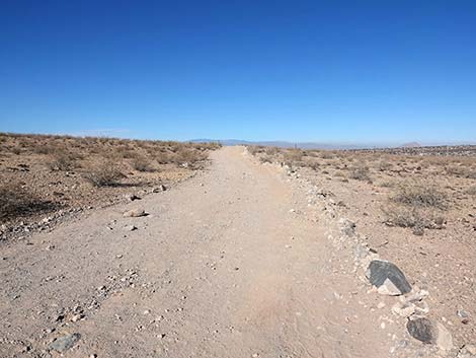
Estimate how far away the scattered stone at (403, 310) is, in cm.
482.0
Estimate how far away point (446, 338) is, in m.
4.121
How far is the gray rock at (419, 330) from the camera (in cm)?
429.1
